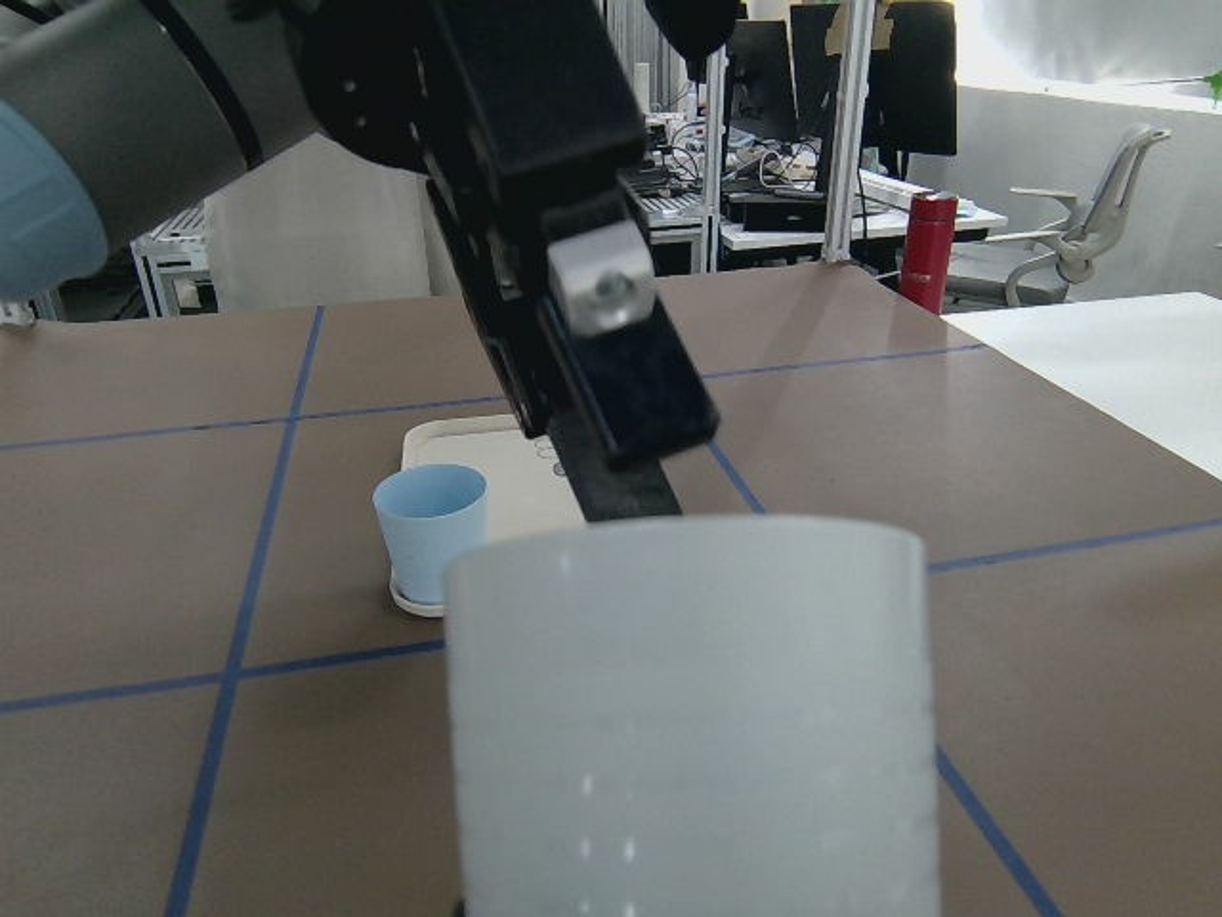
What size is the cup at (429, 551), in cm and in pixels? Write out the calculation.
True size ≈ 9.8 cm
Edge pixels: (429, 465), (429, 604)
Apparent size = 604 - 465 = 139 px
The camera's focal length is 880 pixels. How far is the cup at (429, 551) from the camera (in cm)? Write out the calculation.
Distance from the camera = focal length * true size / apparent size = 880 * 9.8 / 139 = 62.0 cm
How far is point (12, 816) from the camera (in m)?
0.47
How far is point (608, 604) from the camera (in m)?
0.14
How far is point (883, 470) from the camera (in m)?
0.79
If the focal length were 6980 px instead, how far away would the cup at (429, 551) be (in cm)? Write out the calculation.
Distance from the camera = focal length * true size / apparent size = 6980 * 9.8 / 139 = 492.1 cm
